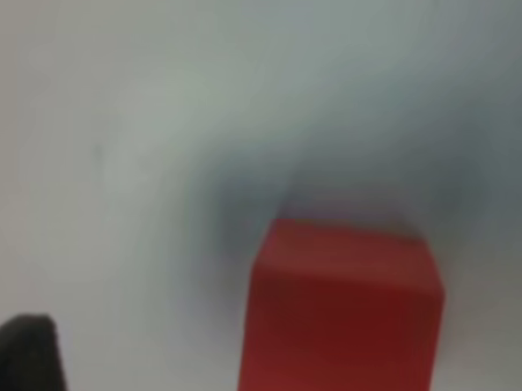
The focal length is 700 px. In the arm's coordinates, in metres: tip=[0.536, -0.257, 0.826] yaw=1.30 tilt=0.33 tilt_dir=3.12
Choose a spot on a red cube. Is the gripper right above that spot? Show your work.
Red cube: at (339, 331)
Going straight down, the gripper lands at: (334, 299)
Offset right in the image ≈ 0.002 m
Offset up in the image ≈ -0.007 m
Image right, in the arm's axes = (cos(yaw), sin(yaw)) = (cos(1.30), sin(1.30)) = (0.267, 0.964)
Image up, in the arm's axes = (-sin(yaw), cos(yaw)) = (-0.964, 0.267)
Move = offset right × image right + offset up × image up = 0.002 × (0.267, 0.964) + (-0.007) × (-0.964, 0.267) = (0.007, 0.000) m
Target = tip + move = (0.536, -0.257) + (0.007, 0.000) = (0.543, -0.257) m
Distance to move = √(0.007² + 0.000²) = 0.007 m
Lined up (within 0.02 m)? 0.007 < 0.02, so yes
